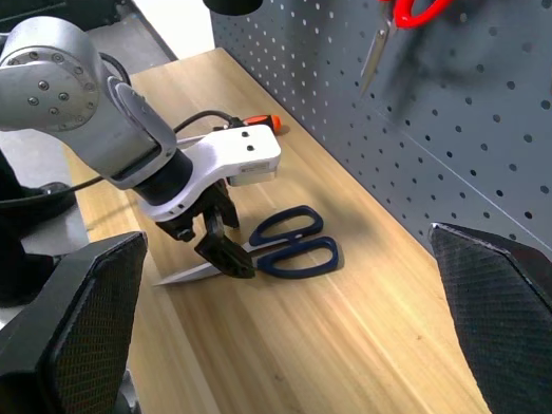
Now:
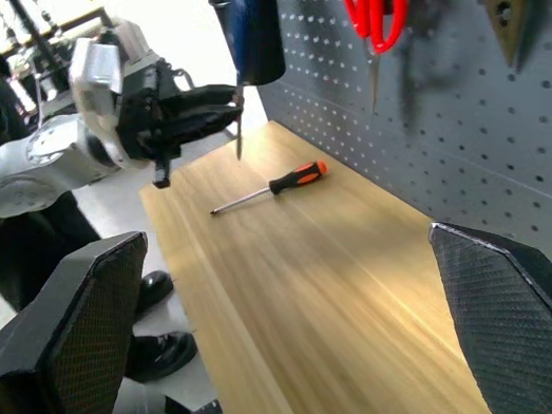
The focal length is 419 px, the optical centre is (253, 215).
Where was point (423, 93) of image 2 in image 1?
[426, 82]
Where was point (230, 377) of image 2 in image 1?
[150, 362]
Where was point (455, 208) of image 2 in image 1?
[417, 209]
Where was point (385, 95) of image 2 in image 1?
[376, 68]
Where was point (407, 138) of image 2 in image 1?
[387, 123]
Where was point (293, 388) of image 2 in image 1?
[223, 384]
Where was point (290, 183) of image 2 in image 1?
hidden
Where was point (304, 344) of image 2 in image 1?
[238, 334]
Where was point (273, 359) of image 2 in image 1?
[202, 347]
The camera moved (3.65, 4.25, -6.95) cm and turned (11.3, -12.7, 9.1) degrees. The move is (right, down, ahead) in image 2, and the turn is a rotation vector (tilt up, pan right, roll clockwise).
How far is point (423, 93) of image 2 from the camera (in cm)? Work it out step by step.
In image 1: (426, 82)
Lens distortion: small
With the camera's turn undone = (426, 82) rotated by (-11.3, 12.7, -9.1) degrees = (515, 124)
Disparity in x = 515 - 423 = 92 px
Pixels from centre = 515 - 253 = 262 px
Depth = (focal length × move right - pixels from centre × move ahead) / disparity = (419 × 3.65 - 262 × (-6.95)) / 92 = (1529.35 - (-1820.9)) / 92 = 3350.25 / 92 = 36.4 cm
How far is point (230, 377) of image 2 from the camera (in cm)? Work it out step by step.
In image 1: (150, 362)
Lens distortion: small
With the camera's turn undone = (150, 362) rotated by (-11.3, 12.7, -9.1) degrees = (272, 466)
Disparity in y = 466 - 377 = 89 px
Pixels from centre = 466 - 215 = 251 px
Depth = (focal length × move down - pixels from centre × move ahead) / disparity = (419 × 4.25 - 251 × (-6.95)) / 89 = (1780.75 - (-1744.45)) / 89 = 3525.2 / 89 = 39.6 cm
